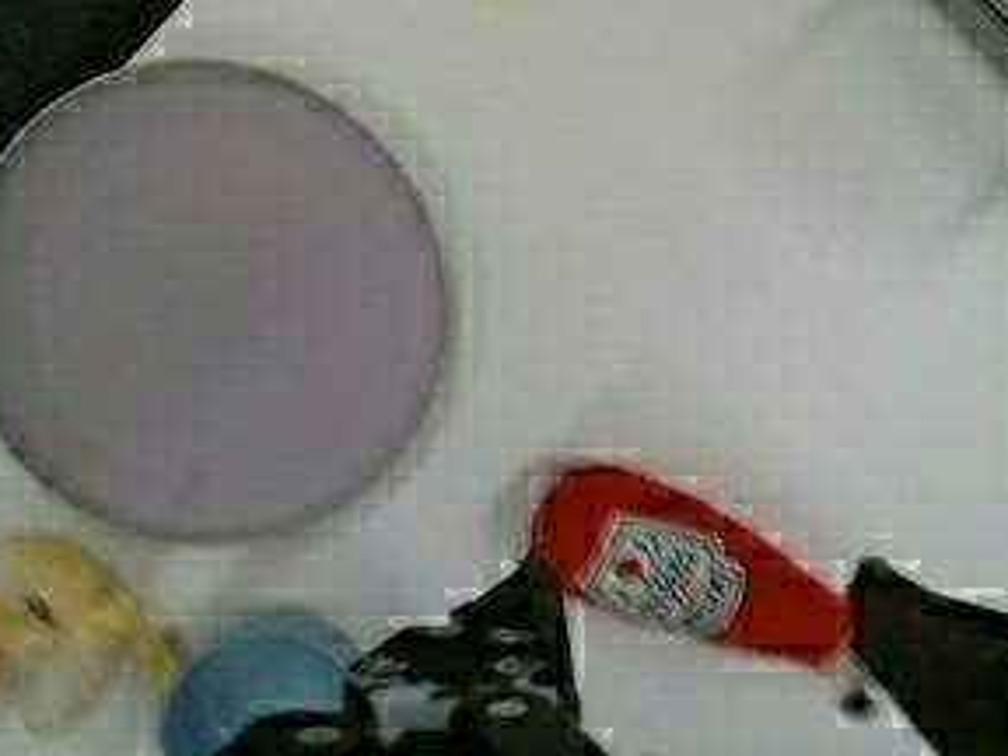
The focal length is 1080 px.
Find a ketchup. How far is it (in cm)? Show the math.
Location: (691, 582)
Endpoints: (672, 631), (714, 505)
Apparent size = √((714 - 672)² + (631 - 505)²) = 133 px
True size ≈ 6.9 cm
Distance = focal length × true size / apparent size = 1080 × 6.9 / 133 = 56.0 cm
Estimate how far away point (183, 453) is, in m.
0.554
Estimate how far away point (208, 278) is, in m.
0.551
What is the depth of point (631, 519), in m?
0.559
